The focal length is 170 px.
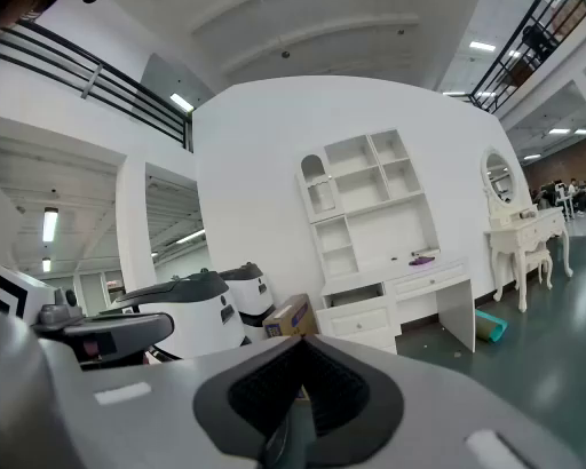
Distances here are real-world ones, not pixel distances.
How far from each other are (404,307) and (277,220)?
151.2cm

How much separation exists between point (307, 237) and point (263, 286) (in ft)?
1.971

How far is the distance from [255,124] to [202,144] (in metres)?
0.848

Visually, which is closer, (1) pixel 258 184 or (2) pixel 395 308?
(2) pixel 395 308

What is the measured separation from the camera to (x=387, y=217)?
144.7 cm

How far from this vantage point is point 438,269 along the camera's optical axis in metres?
0.806

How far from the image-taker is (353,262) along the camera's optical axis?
1505 millimetres

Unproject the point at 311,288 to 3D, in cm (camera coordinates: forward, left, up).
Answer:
(157.1, -17.4, -51.3)

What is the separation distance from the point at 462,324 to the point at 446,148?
1668 millimetres

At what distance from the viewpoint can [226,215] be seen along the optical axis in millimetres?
1928

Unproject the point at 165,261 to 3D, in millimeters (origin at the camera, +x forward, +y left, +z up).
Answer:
(4986, 4166, -789)

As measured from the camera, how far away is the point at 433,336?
1068 mm

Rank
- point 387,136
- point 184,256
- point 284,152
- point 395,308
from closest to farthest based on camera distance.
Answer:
point 395,308 < point 387,136 < point 284,152 < point 184,256

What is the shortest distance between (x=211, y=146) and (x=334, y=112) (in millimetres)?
1580

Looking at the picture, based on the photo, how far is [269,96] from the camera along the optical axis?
190.1cm

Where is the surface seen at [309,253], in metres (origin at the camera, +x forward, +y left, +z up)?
(1.605, -0.154, -0.176)

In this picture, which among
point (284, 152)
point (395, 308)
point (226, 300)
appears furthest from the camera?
point (284, 152)

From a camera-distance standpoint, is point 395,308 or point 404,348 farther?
point 404,348

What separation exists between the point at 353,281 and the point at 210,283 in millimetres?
875

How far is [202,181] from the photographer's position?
209.9 centimetres

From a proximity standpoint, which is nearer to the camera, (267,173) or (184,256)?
(267,173)

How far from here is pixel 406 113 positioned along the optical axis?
1.427m

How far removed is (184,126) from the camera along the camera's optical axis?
2501mm
